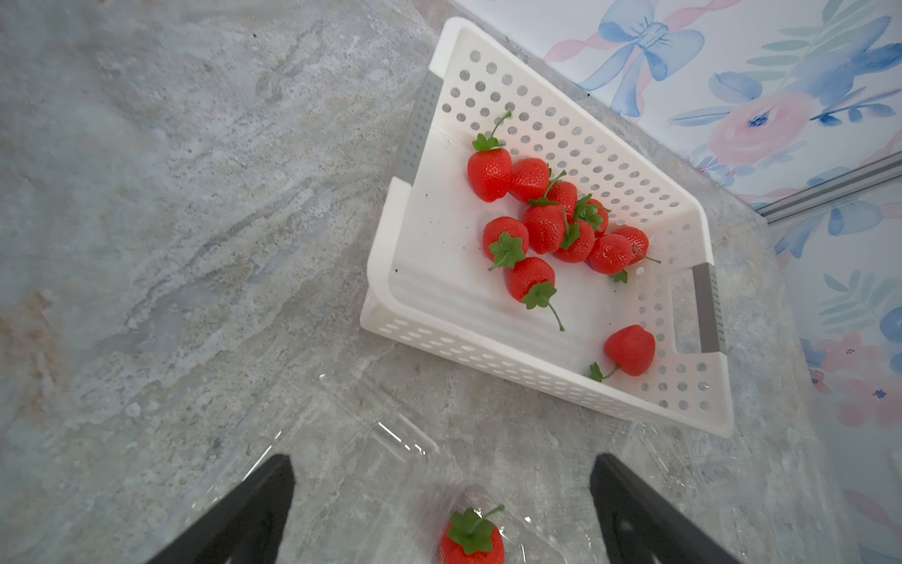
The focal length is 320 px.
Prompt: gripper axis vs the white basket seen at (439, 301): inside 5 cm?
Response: yes

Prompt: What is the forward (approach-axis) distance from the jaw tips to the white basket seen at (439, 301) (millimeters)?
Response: 151 mm

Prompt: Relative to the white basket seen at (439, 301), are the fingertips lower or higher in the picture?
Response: lower

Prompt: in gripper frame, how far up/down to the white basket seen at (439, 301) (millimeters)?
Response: down by 32 mm

